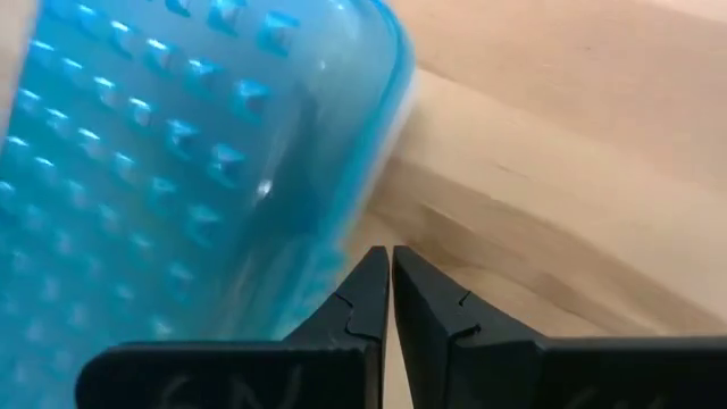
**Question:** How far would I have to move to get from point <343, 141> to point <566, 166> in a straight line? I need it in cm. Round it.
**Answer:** about 8 centimeters

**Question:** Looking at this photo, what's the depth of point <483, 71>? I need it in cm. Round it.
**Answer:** about 13 centimeters

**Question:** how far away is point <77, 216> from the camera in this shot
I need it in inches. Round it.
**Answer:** about 6 inches

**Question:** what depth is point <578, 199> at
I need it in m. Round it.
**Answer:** about 0.12 meters

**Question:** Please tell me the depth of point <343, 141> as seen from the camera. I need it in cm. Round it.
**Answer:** about 13 centimeters

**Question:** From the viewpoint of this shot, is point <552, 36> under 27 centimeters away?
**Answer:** yep

